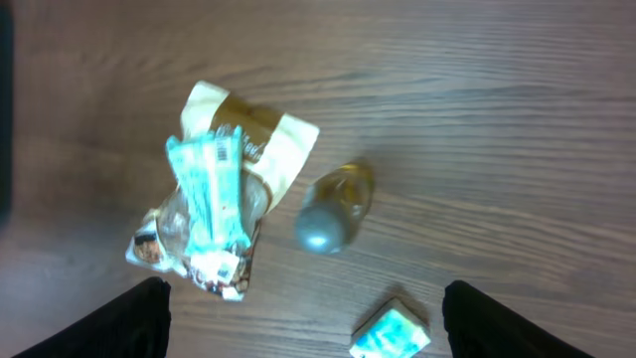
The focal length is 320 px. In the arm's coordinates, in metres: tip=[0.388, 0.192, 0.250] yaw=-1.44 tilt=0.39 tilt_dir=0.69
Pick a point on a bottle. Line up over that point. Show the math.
Bottle: pixel (336, 203)
Going straight down, the gripper lands at: (353, 215)
Gap right in the picture ≈ -0.011 m
Gap up in the picture ≈ 0.007 m
Picture right, in the arm's axes = (cos(yaw), sin(yaw)) = (cos(-1.44), sin(-1.44)) = (0.130, -0.991)
Picture up, in the arm's axes = (-sin(yaw), cos(yaw)) = (0.991, 0.130)
Move = gap right × picture right + gap up × picture up = -0.011 × (0.130, -0.991) + 0.007 × (0.991, 0.130) = (0.006, 0.012) m
Target = tip + move = (0.388, 0.192) + (0.006, 0.012) = (0.394, 0.204) m
Distance to move = √(0.006² + 0.012²) = 0.013 m
Lined up before the move (within 0.02 m)? 0.013 < 0.02, so yes
